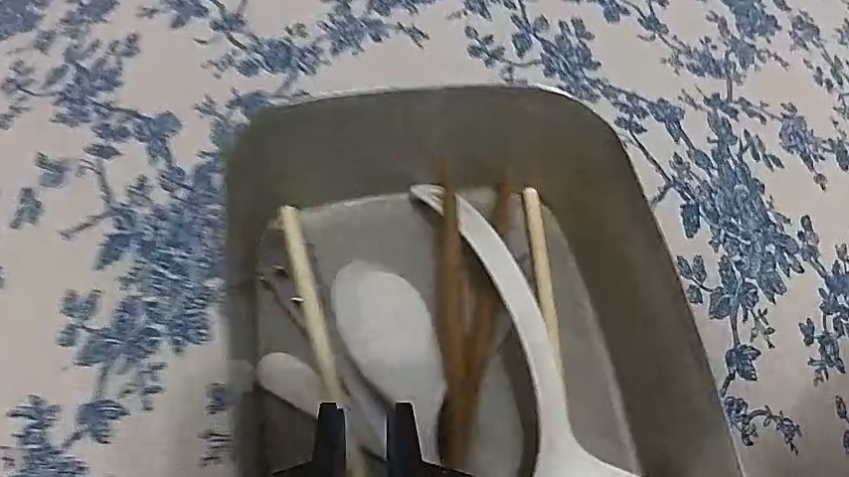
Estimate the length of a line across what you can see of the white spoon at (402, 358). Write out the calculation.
Real size: about 2.6 cm
Opposite edges: (360, 372), (439, 346)
Apparent size = sqrt((439 - 360)^2 + (372 - 346)^2) = 83 px
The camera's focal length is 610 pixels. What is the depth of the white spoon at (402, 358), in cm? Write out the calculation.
Distance = focal length * real size / apparent size = 610 * 2.6 / 83 = 19.1 cm
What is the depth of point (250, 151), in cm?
18.0
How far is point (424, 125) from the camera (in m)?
0.198
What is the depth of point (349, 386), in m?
0.188
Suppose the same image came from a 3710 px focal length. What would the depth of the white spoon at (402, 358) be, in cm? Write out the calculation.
Distance = focal length * real size / apparent size = 3710 * 2.6 / 83 = 116.2 cm
